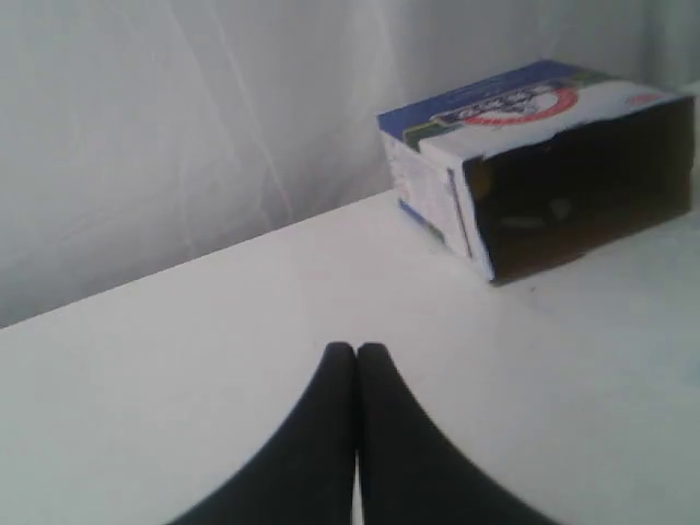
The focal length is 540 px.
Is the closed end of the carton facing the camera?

No, its open side is facing the camera.

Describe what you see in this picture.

A printed cardboard box lies on its side on a white surface in front of a pale, wrinkled backdrop, with dark gripper fingers at the bottom edge.

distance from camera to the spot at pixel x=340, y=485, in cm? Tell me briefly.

The spot at pixel x=340, y=485 lies at roughly 6.8 cm from the camera.

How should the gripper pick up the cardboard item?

Grip one of its thin walls at the open edge, gently so the cardboard doesn't crush.

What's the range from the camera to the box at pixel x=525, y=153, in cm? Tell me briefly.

Along the camera's viewing axis, the box at pixel x=525, y=153 is 47.6 cm out.

